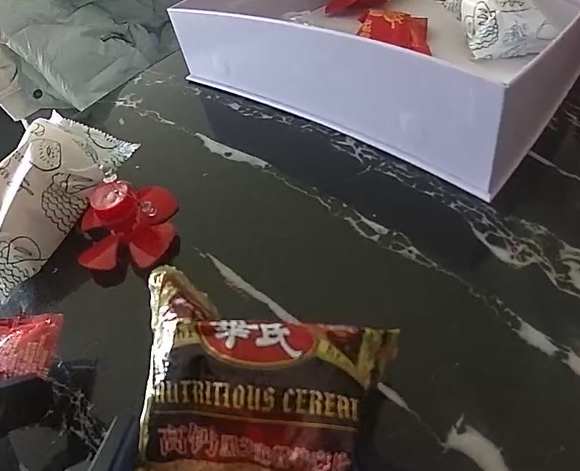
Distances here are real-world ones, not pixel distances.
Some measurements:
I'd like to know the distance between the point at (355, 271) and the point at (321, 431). roughly 8.9 cm
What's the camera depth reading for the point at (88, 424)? roughly 14.4 cm
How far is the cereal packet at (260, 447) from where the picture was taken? roughly 9.1 cm
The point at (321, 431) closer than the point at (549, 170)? yes
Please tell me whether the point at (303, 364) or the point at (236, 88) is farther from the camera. the point at (236, 88)
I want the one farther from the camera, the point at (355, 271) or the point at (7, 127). the point at (7, 127)
